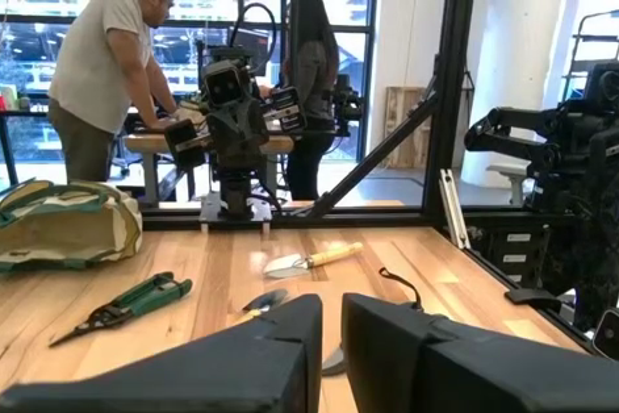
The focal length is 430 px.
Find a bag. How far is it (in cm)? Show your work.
Location: (58, 228)
Edge pixels: (41, 181), (45, 267)
Apparent size = sqrt((45 - 41)^2 + (267 - 181)^2) = 86 px
Physical size: about 11.4 cm
Depth = focal length * physical size / apparent size = 430 * 11.4 / 86 = 57.0 cm
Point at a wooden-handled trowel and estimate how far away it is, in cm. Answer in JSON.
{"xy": [292, 265], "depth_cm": 59.6}
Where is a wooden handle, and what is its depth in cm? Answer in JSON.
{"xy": [338, 254], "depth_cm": 63.1}
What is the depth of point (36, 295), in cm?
51.9
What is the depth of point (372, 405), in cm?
8.4
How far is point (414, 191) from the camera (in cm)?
413.9
